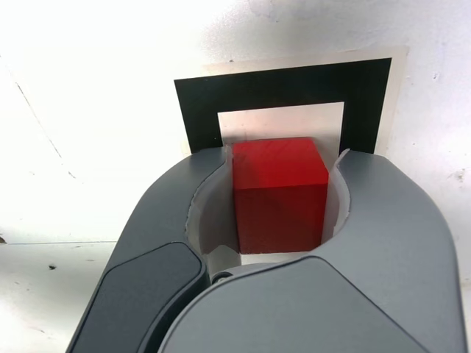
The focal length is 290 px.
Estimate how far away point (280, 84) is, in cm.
13.3
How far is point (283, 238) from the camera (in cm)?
12.6
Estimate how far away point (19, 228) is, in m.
0.206
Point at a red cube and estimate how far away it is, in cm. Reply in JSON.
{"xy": [281, 194], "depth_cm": 11.5}
